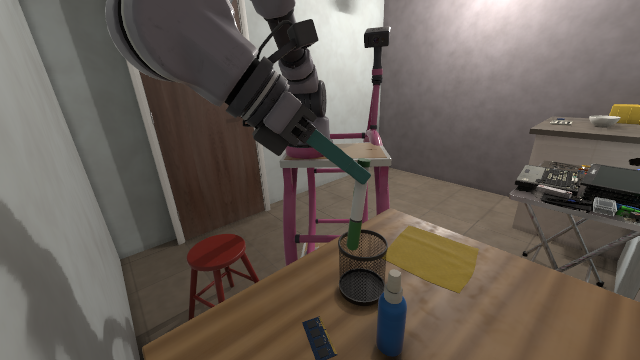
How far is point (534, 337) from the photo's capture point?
14.24 inches

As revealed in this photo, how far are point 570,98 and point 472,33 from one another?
1081mm

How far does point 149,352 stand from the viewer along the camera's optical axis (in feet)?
1.20

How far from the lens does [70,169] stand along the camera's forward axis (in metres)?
1.17

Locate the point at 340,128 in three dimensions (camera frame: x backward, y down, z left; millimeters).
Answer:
(-3274, -661, -263)

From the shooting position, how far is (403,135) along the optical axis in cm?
352.6

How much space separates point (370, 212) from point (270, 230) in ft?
3.27

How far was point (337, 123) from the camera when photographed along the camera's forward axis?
321.7 centimetres

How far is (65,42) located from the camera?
1.55 meters

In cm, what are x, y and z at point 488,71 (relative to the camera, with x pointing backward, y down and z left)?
(-260.1, -110.6, -171.8)

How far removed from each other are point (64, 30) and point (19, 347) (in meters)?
2.02

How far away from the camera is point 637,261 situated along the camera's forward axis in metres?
1.26

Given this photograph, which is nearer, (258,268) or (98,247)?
(98,247)

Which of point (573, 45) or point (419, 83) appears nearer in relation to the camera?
point (573, 45)

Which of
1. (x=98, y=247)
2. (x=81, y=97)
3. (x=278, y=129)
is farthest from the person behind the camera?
(x=81, y=97)

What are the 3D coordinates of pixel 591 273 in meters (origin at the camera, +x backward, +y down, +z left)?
(-1.674, 0.613, -1.781)

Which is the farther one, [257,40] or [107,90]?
[257,40]

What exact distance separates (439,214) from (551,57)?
1.67 m

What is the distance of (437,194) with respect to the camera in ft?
9.50

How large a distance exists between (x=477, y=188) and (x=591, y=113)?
1152 millimetres

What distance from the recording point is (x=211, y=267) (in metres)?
1.21

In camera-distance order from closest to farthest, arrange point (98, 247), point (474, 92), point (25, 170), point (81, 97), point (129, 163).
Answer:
point (25, 170) → point (98, 247) → point (81, 97) → point (129, 163) → point (474, 92)
